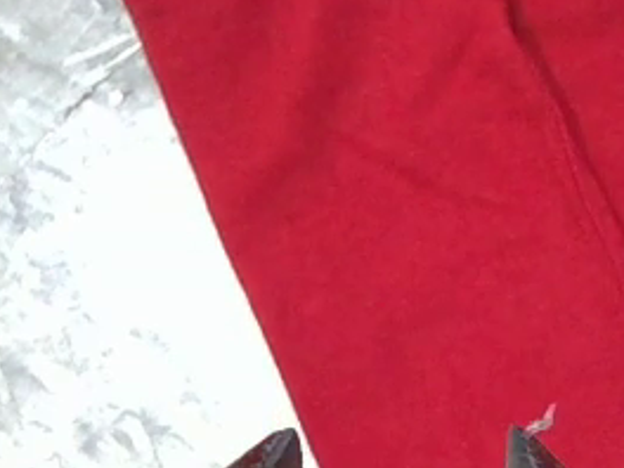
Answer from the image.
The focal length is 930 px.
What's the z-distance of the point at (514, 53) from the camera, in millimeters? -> It's roughly 276 mm from the lens.
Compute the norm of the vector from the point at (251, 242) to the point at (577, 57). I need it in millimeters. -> roughly 113 mm
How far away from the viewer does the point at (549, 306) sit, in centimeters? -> Around 26.4 cm.
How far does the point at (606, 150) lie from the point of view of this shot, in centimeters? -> The camera is 26.4 cm from the point at (606, 150).
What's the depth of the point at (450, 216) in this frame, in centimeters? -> 27.7 cm from the camera.
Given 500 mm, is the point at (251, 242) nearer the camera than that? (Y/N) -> Y
